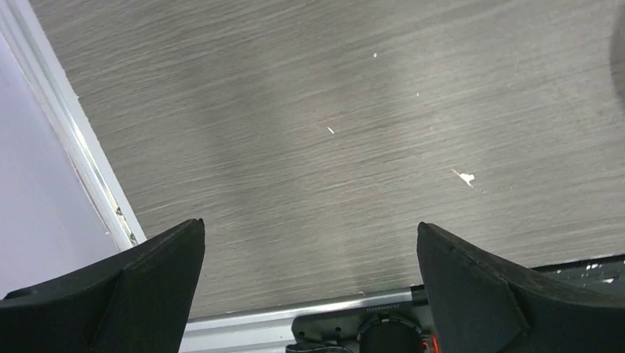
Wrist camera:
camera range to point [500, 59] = 0.268 meters
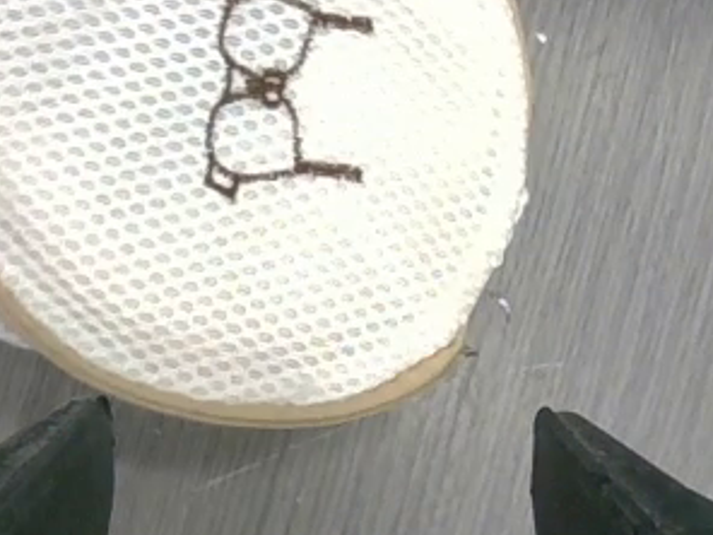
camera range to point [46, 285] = 0.237 meters
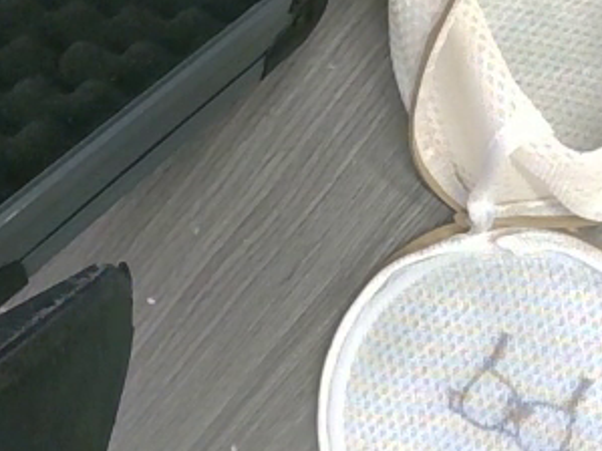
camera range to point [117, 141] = 0.264 meters
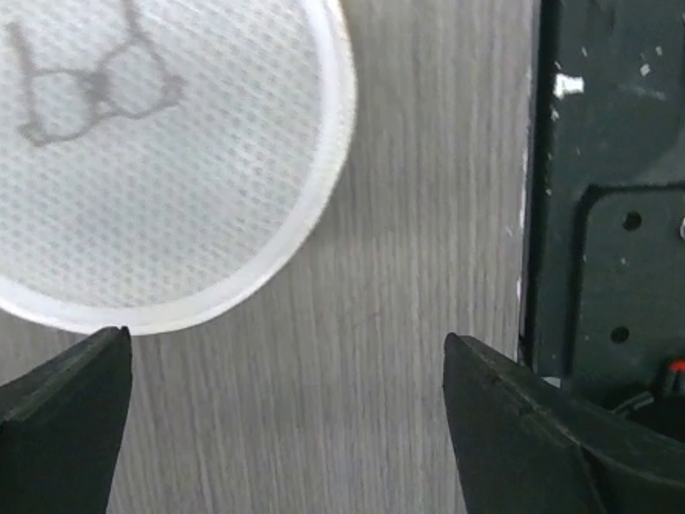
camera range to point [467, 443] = 0.131 meters
